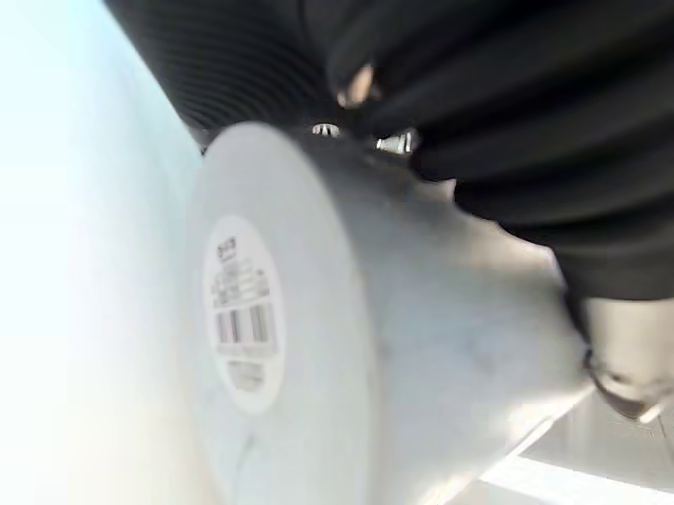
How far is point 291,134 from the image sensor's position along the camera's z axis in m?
0.06

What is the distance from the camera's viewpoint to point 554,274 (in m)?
0.07

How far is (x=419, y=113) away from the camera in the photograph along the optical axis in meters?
0.05

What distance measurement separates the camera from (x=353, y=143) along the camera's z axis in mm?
63

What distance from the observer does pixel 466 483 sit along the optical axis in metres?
0.06

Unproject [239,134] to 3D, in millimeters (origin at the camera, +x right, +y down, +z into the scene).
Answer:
(-24, -27, 70)

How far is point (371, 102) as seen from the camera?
0.06 metres

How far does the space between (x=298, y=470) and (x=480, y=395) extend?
3.9 centimetres

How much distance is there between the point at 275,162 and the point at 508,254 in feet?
0.17

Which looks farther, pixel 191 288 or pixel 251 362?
pixel 191 288

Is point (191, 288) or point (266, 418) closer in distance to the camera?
point (266, 418)

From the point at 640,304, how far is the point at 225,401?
9.7cm

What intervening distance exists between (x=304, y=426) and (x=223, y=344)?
0.117ft

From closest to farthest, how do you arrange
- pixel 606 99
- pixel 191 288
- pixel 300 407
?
pixel 606 99, pixel 300 407, pixel 191 288

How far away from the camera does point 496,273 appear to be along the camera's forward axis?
6.6 centimetres

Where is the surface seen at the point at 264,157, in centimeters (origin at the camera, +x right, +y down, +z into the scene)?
(-1.7, -2.1, 6.5)

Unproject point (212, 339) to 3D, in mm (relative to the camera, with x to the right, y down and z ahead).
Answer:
(-38, 23, 90)

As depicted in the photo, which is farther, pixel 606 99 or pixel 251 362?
pixel 251 362

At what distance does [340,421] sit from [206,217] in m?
0.06

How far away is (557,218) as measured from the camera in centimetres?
5.4

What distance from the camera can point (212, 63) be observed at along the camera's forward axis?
66 mm

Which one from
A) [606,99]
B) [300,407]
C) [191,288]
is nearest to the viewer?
[606,99]
